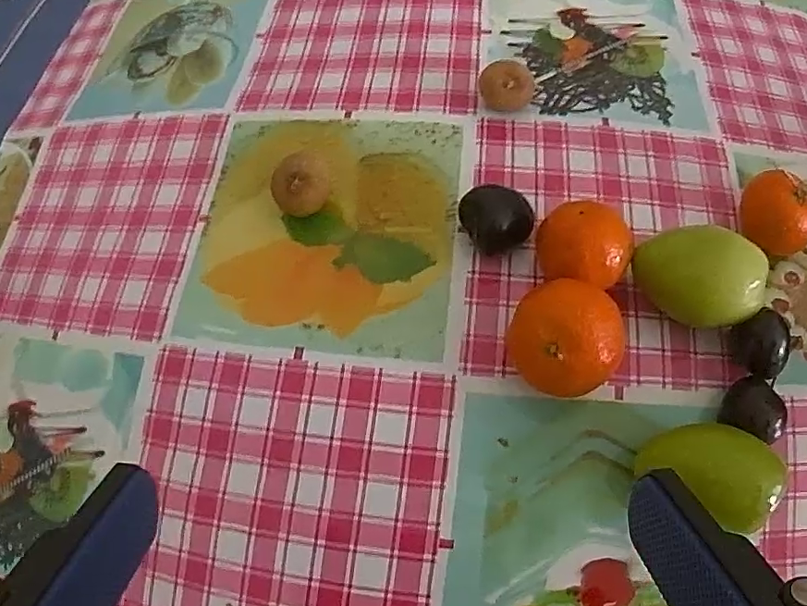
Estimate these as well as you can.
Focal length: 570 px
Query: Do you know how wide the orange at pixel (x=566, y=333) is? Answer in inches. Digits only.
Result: 1.5
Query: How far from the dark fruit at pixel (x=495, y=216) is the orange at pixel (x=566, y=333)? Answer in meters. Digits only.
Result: 0.057
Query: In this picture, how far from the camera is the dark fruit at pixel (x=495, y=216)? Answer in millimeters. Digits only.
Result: 207
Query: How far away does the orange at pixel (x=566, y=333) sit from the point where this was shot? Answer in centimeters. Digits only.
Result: 17.2
